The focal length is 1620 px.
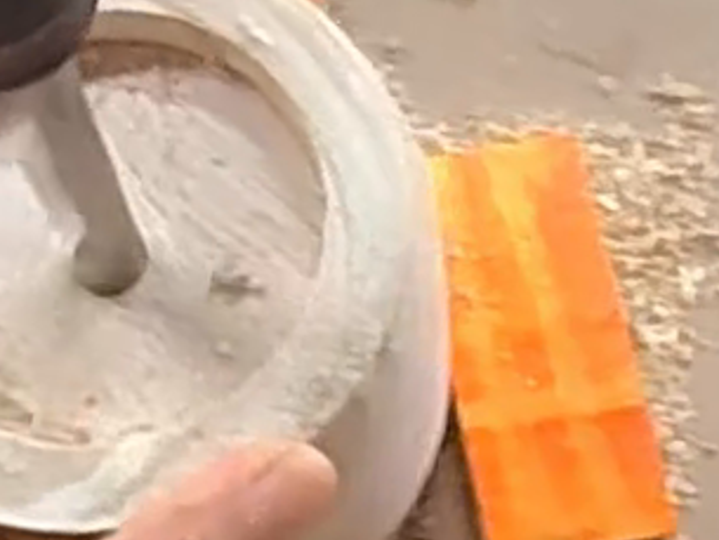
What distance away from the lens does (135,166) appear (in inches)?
13.16

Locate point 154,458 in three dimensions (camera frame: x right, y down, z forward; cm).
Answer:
(-3.8, 3.5, 30.0)

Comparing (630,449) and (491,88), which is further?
(491,88)

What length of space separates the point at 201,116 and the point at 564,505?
145 millimetres

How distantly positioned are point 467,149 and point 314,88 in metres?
0.130

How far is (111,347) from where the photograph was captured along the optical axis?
0.325 meters

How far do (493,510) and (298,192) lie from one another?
0.400 feet

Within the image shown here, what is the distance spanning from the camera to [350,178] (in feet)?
1.026

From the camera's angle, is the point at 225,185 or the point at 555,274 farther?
the point at 555,274

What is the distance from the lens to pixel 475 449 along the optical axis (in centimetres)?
41.8

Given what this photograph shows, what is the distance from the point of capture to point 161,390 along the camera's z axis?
1.052 feet

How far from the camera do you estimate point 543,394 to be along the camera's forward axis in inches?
16.57

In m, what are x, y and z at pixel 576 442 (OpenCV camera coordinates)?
(0.056, 0.044, 0.417)

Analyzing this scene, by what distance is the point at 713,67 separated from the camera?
468mm

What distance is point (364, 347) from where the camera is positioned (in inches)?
12.02

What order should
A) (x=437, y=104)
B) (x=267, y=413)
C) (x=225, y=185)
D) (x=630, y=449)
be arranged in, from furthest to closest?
(x=437, y=104) → (x=630, y=449) → (x=225, y=185) → (x=267, y=413)

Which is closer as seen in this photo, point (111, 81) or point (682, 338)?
point (111, 81)

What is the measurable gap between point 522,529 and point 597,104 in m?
0.127

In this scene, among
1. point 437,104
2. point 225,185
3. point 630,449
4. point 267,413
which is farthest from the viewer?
point 437,104

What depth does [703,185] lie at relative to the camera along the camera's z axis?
0.455 meters

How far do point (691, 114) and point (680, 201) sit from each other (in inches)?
1.07

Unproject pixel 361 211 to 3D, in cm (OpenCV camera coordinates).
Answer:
(0.0, -1.1, 31.1)

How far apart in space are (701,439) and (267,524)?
0.583 feet
